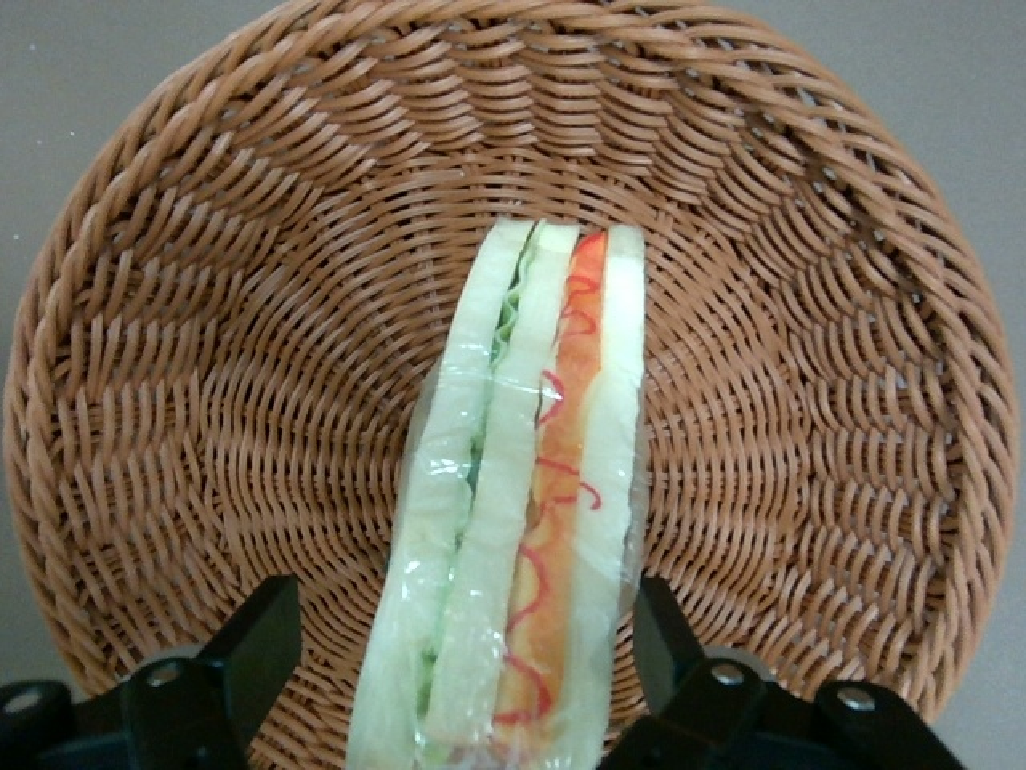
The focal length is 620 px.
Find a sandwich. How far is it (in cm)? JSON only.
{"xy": [465, 650], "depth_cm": 11.8}
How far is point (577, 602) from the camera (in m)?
0.127
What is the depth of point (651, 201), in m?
0.203
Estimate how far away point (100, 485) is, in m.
0.200
